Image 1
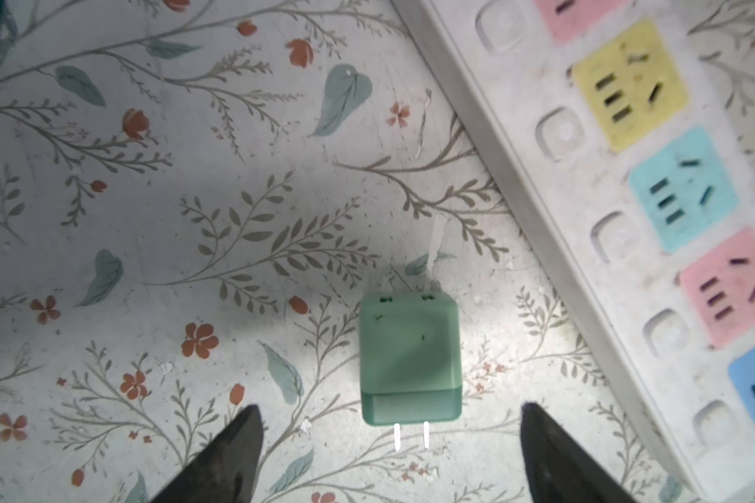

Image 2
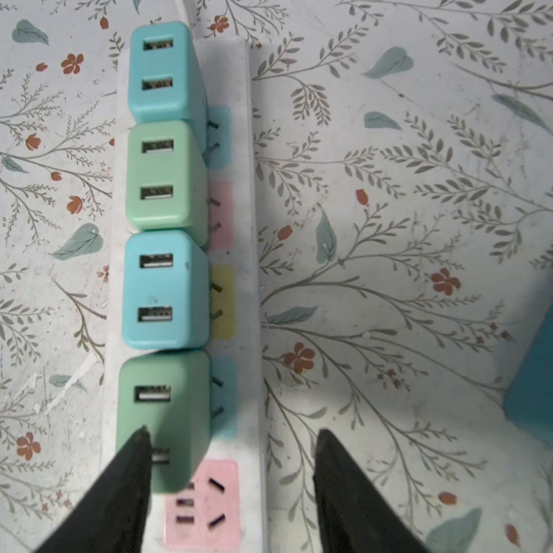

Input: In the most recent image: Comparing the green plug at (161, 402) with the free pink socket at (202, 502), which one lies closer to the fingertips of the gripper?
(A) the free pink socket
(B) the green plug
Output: (B) the green plug
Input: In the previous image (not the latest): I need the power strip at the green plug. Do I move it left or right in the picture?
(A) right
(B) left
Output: (B) left
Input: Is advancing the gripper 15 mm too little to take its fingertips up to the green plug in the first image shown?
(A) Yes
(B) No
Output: (A) Yes
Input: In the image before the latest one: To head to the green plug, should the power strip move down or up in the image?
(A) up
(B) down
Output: (B) down
